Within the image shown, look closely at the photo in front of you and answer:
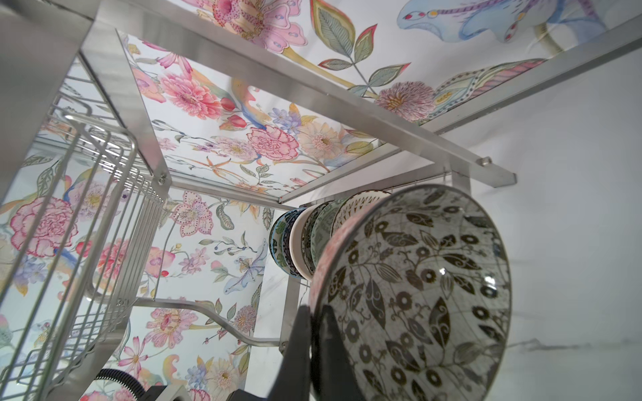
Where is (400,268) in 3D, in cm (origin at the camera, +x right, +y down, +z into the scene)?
(5.9, 4.9, 15.0)

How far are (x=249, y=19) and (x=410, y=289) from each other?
31.5 cm

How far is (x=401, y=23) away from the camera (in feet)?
0.81

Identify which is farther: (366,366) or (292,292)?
(292,292)

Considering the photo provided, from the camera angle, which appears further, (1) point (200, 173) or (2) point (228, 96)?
(1) point (200, 173)

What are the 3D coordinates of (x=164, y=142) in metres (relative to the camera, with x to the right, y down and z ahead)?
(-0.406, -0.121, 0.617)

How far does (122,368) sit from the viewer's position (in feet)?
2.29

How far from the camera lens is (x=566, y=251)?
181 millimetres

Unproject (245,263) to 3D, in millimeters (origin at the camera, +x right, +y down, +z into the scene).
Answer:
(-274, 282, 918)

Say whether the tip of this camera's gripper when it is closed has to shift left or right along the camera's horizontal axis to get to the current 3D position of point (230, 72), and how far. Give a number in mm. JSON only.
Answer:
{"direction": "left", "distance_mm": 44}

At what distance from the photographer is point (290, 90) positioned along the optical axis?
133mm

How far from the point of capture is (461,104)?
31.8 centimetres

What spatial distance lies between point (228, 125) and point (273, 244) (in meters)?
0.27

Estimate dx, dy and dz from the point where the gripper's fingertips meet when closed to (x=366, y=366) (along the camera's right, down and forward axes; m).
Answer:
(0.031, 0.042, 0.031)

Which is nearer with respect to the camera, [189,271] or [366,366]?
[366,366]

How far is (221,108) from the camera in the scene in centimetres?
44.2

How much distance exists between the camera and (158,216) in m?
0.40

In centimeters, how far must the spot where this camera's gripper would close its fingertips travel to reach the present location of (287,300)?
41.9

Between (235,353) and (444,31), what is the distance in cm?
105.3

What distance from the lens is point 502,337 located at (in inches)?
4.65

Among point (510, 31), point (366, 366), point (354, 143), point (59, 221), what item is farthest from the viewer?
point (59, 221)

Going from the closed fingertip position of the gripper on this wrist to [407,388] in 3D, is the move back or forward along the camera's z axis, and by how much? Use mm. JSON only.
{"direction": "forward", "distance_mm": 29}

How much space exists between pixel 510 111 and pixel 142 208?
1.773ft

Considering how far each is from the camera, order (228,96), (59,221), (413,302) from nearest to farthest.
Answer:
(413,302)
(228,96)
(59,221)

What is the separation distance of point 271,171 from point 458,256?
24.32 inches

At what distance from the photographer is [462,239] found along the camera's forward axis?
13.1 centimetres

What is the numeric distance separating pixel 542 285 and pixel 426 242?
0.14 meters
